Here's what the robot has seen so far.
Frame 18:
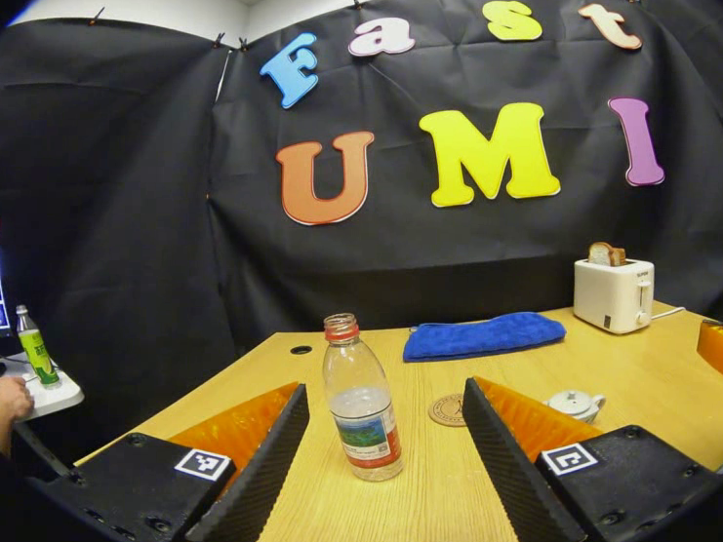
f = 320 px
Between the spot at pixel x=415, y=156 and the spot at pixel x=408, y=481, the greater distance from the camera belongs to the spot at pixel x=415, y=156.
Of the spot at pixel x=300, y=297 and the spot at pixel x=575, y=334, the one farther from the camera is the spot at pixel x=300, y=297.
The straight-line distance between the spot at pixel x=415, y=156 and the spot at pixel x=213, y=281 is 71.1 centimeters.
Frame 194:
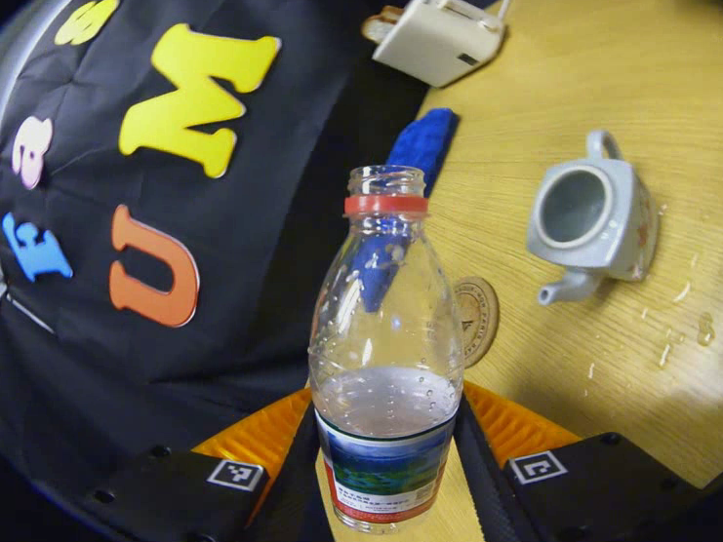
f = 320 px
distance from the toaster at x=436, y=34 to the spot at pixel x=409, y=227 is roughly 40.5 centimeters
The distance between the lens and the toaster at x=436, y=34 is 29.4 centimeters.
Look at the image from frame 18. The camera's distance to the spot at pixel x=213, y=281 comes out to 87.4 centimeters.
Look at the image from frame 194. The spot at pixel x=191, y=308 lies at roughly 64.2 centimeters from the camera.
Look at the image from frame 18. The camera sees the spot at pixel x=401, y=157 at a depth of 74.8 centimeters.
